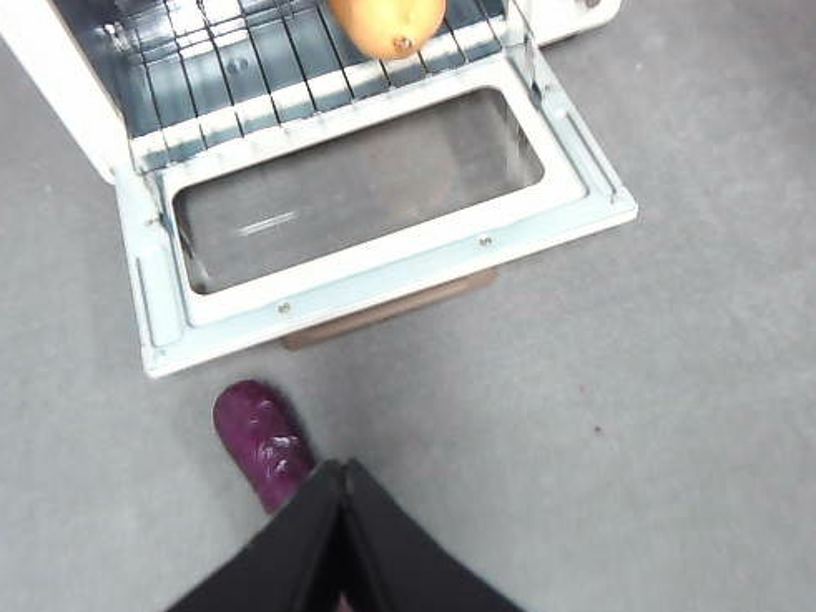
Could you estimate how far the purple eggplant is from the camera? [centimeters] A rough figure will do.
41 centimeters.
